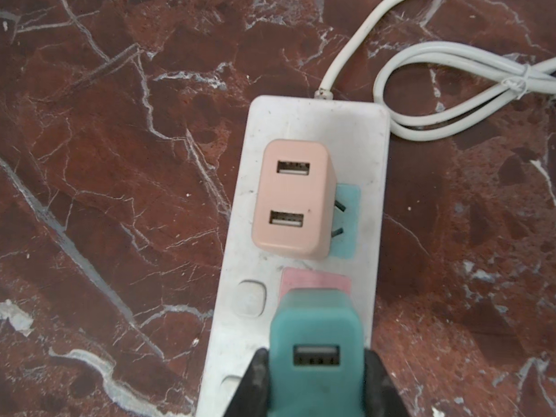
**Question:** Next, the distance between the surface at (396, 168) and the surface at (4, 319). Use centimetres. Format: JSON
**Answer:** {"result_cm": 27.0}

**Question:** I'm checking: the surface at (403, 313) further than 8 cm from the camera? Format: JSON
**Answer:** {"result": true}

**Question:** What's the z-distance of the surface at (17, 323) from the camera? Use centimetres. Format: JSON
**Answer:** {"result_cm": 22.4}

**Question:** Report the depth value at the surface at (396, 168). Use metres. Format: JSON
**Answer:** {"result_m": 0.177}

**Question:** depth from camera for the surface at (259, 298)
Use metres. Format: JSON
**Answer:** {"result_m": 0.156}

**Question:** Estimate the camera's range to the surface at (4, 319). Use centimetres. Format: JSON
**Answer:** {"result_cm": 22.7}

